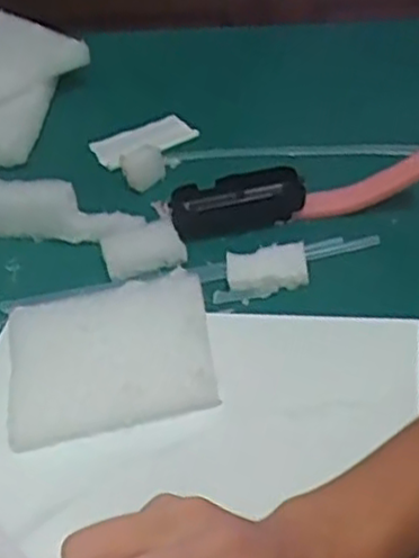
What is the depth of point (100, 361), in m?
0.51
